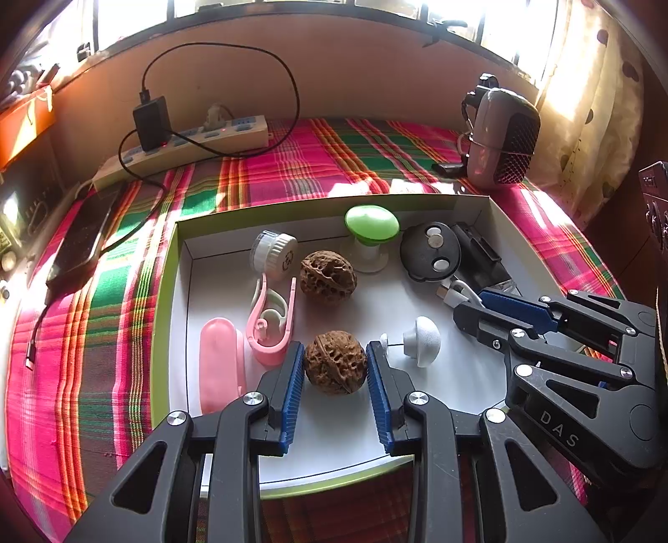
Q: Give the depth of the box at (167,293) relative to the camera. Use a full sentence.
A: Seen from the camera, the box at (167,293) lies at a depth of 11.2 cm.
Q: What's the length of the vector from the walnut at (332,361) to the box at (167,293)? Use a full sentence.
A: Between the walnut at (332,361) and the box at (167,293), the distance is 8.9 cm.
Q: Which is nearer to us in this shot, the point at (505,146) or the point at (349,361)? Use a full sentence.
A: Between the point at (505,146) and the point at (349,361), the one closer to the camera is the point at (349,361).
Q: Depth reading at the walnut at (332,361)? Use a full sentence.
A: From the lens, the walnut at (332,361) is about 10.4 cm away.
